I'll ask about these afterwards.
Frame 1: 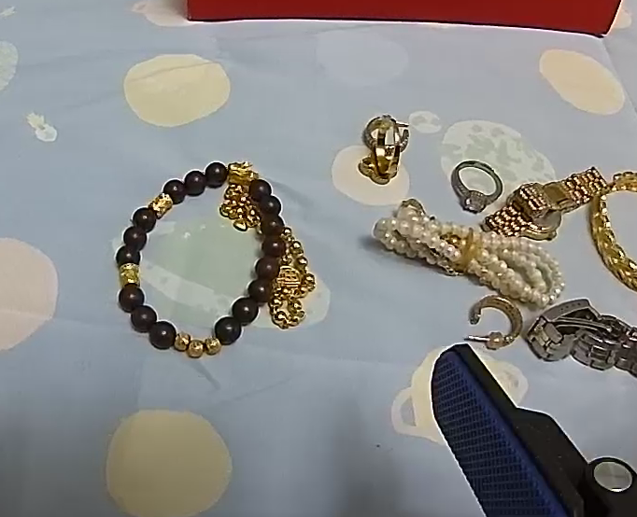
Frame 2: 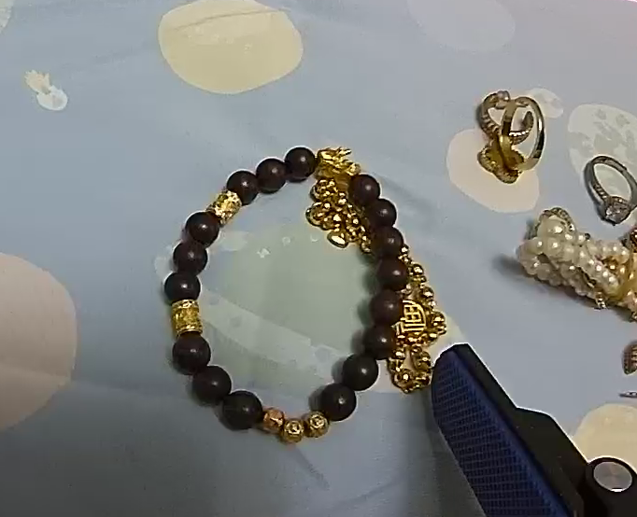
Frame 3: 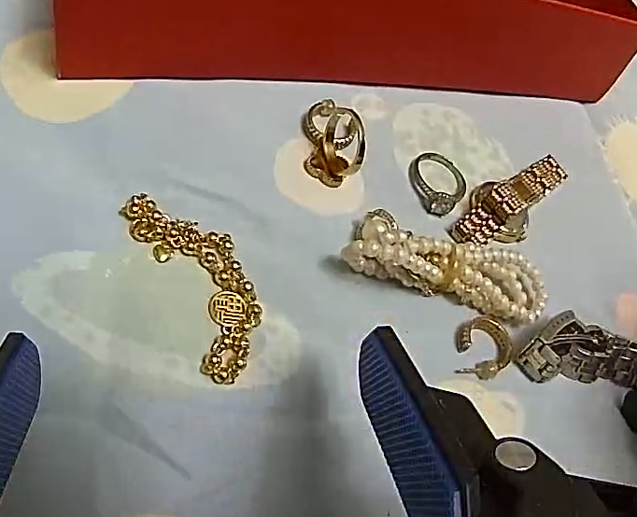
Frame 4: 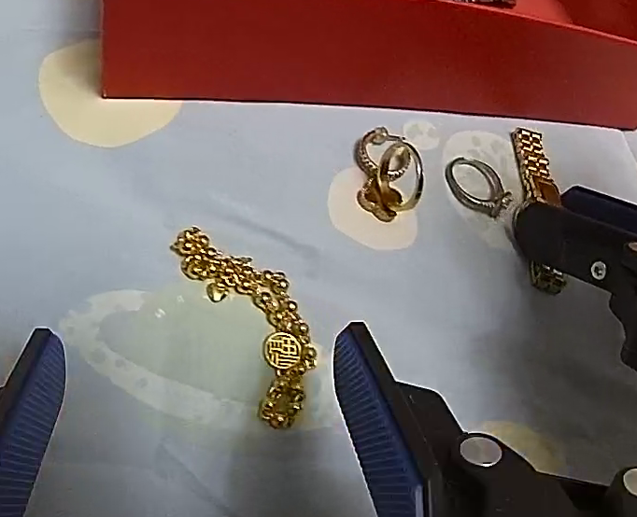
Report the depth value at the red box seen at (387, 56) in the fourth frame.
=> 17.2 cm from the camera.
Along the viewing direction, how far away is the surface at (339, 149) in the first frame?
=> Approximately 21.9 cm.
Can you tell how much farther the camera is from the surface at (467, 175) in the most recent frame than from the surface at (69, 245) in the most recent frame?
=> Around 5.5 cm, I think.
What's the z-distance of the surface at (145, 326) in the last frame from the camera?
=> About 13.7 cm.
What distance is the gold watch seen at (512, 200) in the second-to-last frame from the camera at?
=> Maybe 18.6 cm.
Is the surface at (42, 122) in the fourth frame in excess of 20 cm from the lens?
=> no
